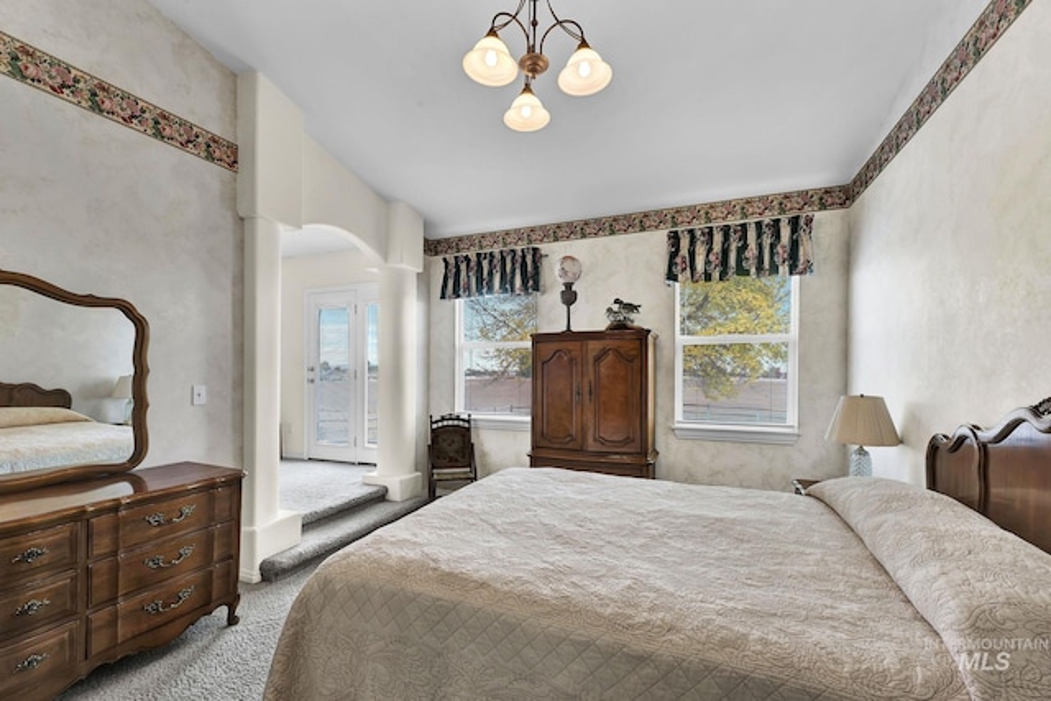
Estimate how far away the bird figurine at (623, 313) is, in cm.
354.0
